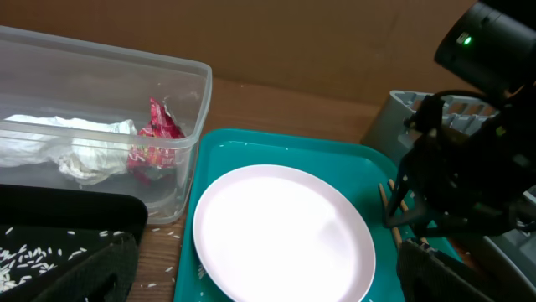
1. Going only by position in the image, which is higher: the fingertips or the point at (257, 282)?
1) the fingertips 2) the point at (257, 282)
1
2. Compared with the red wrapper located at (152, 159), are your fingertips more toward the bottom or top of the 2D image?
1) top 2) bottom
2
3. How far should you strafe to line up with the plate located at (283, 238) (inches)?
right: 0.6 inches
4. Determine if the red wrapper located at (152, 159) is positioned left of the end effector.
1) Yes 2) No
1
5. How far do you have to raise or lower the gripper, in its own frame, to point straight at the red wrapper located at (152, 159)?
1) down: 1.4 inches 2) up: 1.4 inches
1
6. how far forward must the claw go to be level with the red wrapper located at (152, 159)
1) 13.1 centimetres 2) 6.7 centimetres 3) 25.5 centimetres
1
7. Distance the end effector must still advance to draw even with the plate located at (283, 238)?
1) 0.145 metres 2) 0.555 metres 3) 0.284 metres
1
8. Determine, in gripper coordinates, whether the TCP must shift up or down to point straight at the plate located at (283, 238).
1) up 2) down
2
